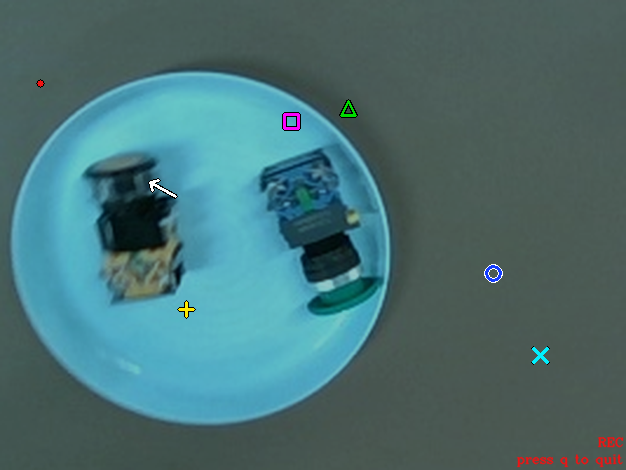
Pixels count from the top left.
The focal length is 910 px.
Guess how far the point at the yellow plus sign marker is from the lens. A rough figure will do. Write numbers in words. twenty inches
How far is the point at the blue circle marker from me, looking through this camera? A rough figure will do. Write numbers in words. nineteen inches
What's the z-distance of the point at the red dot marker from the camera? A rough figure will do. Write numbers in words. eighteen inches
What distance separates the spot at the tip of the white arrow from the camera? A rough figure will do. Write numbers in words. eighteen inches
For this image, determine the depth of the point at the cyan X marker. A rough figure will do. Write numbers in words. twenty inches
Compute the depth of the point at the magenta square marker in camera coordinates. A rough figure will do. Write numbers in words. eighteen inches
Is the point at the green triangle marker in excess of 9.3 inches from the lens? yes
